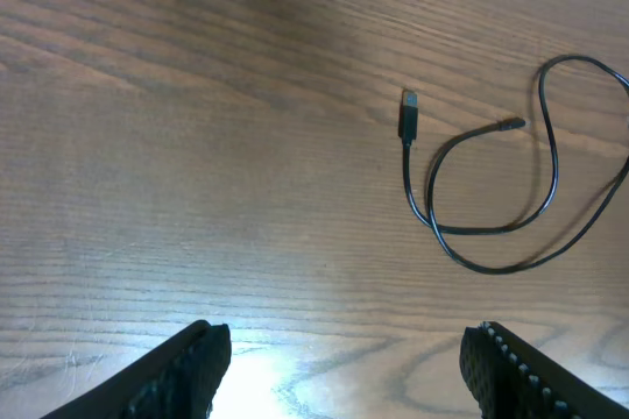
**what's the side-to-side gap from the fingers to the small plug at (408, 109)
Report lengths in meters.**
right by 0.051

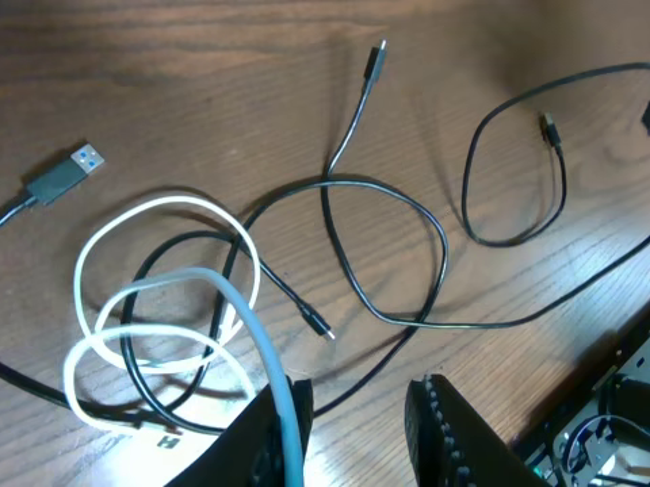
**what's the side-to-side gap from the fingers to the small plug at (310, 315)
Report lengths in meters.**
left by 0.035

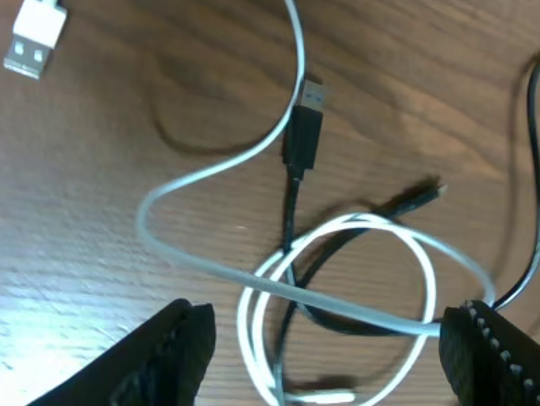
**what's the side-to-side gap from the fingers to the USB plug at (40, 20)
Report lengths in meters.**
left by 0.105

